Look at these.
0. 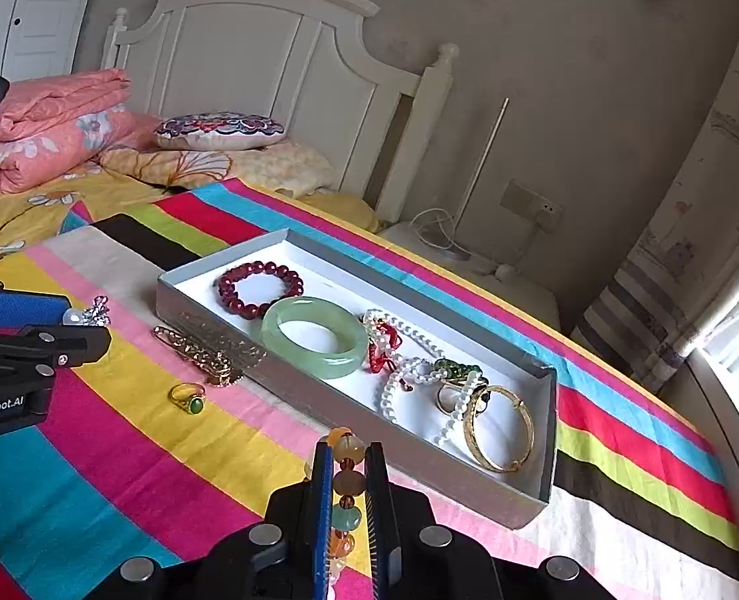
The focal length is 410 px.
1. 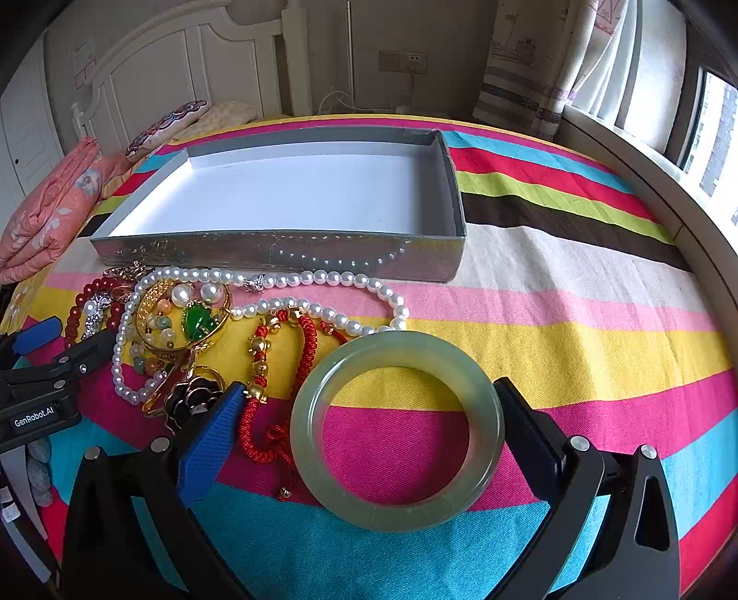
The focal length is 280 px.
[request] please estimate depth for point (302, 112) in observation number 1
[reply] 89.8 centimetres
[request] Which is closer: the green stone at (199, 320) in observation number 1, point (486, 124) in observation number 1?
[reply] The green stone at (199, 320) in observation number 1
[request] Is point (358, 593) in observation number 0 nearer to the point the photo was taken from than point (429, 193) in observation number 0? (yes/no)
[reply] Yes
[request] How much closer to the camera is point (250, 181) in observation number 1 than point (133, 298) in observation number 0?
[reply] 5.1 centimetres
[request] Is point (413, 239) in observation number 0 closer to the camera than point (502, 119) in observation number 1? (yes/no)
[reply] No
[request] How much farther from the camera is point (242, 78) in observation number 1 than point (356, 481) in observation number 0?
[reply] 65.5 centimetres
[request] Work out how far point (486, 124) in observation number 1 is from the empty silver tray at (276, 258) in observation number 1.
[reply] 80.2 centimetres
